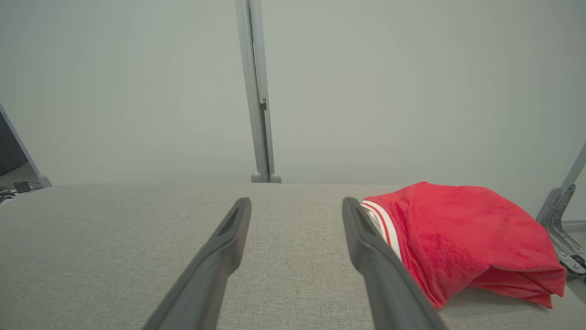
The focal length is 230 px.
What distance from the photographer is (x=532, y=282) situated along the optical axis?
22.2 centimetres

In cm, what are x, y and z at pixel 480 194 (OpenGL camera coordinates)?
(26.3, -1.7, -30.7)

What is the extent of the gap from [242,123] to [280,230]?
0.52m

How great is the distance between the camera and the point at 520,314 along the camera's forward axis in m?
0.23

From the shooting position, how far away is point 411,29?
1.894ft

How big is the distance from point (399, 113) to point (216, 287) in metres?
0.75

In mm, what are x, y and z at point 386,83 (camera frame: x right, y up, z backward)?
(275, 287, -647)

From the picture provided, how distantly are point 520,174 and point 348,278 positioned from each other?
0.83 m

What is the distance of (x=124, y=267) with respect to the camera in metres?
0.29

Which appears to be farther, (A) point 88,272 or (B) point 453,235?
(A) point 88,272

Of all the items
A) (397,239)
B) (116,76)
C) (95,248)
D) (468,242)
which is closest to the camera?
(468,242)

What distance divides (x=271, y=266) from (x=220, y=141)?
62.3cm

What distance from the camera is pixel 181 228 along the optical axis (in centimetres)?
35.9

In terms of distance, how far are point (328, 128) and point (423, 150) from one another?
1.038 feet

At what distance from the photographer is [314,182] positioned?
833 mm

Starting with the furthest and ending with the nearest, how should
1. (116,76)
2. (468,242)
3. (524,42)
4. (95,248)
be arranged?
(116,76)
(524,42)
(95,248)
(468,242)

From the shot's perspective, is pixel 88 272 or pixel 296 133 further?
pixel 296 133

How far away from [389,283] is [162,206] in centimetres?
45.4

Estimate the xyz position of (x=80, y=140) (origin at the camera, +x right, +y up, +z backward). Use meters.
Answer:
(-0.825, 0.163, -0.857)

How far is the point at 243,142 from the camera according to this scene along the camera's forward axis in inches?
31.56

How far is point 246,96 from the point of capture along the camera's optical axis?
2.384 feet

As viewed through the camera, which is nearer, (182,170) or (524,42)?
(524,42)

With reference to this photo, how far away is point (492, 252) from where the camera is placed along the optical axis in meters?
0.21
